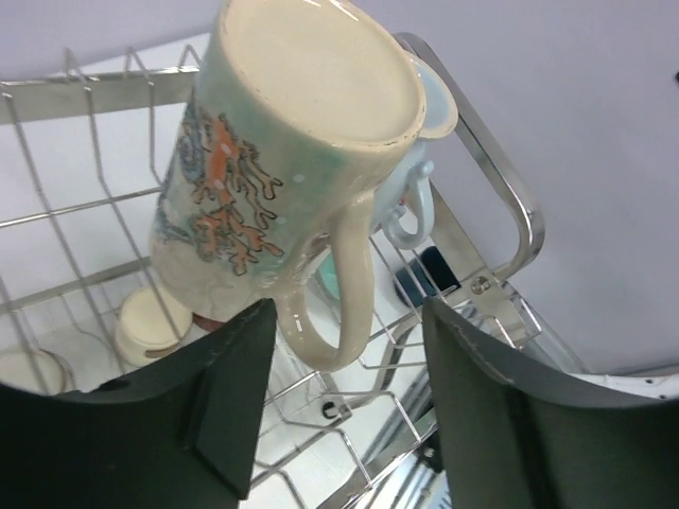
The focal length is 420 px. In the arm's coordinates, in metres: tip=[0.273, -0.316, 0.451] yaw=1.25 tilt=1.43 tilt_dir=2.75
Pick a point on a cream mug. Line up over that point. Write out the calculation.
Cream mug: at (305, 108)
Going straight down, the gripper lands at: (191, 441)
Error right in the picture ≈ -0.035 m, after correcting for the viewing angle (in raw pixels, the point is right of the landing spot)
Error up in the picture ≈ 0.037 m
Picture right, in the arm's axes = (cos(yaw), sin(yaw)) = (cos(1.25), sin(1.25)) = (0.315, 0.949)
Picture up, in the arm's axes = (-sin(yaw), cos(yaw)) = (-0.949, 0.315)
Move = error right × picture right + error up × picture up = -0.035 × (0.315, 0.949) + 0.037 × (-0.949, 0.315) = (-0.046, -0.022) m
Target = tip + move = (0.273, -0.316) + (-0.046, -0.022) = (0.227, -0.338) m
Distance to move = √((-0.046)² + (-0.022)²) = 0.051 m
Lined up to begin with (within 0.02 m)? 0.051 ≥ 0.02, so no
